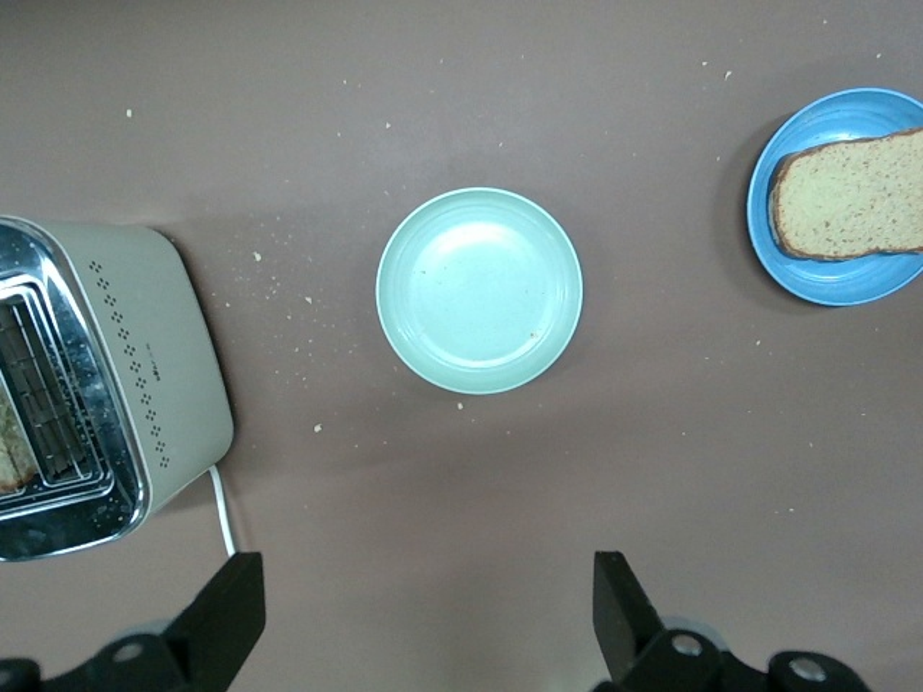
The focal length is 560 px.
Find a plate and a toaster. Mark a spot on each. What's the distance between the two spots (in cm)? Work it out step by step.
Plate: at (479, 289), depth ≈ 55.5 cm
Toaster: at (117, 411), depth ≈ 40.1 cm
Offset across the image ≈ 28.6 cm
Depth offset = 55.5 − 40.1 = 15.4 cm
Total distance = √(offset across the image² + depth offset²) = √(28.6² + 15.4²) = 32.5 cm
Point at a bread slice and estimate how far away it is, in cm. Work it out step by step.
Position in the image: (844, 198)
Edge pixels: (843, 141), (854, 258)
Span in the image = √((854 − 843)² + (258 − 141)²) = 118 px
Actual span ≈ 10.9 cm
Distance = focal length × actual span / span in the image = 560 × 10.9 / 118 = 51.7 cm
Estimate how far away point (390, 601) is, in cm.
62.3
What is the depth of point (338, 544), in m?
0.61
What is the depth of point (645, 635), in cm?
11.2
